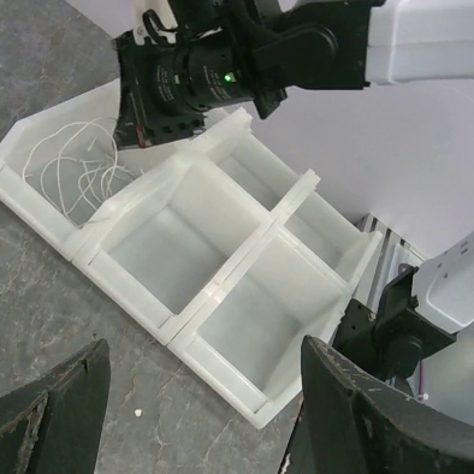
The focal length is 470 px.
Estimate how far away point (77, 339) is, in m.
0.44
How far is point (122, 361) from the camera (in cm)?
44.9
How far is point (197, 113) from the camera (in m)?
0.46
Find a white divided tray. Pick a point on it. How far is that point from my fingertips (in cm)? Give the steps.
Where the fingertips would meet: pixel (203, 351), depth ≈ 14.9 cm
White divided tray: pixel (218, 246), depth ≈ 57.6 cm
Forward = object depth - fingertip depth = 57.6 - 14.9 = 42.7 cm
Right of the fingertips ≈ 1.1 cm
Down from the fingertips ≈ -7.3 cm
Straight-line distance = √(forward² + right² + down²) = √(42.7² + 1.1² + (-7.3)²) = 43.3 cm
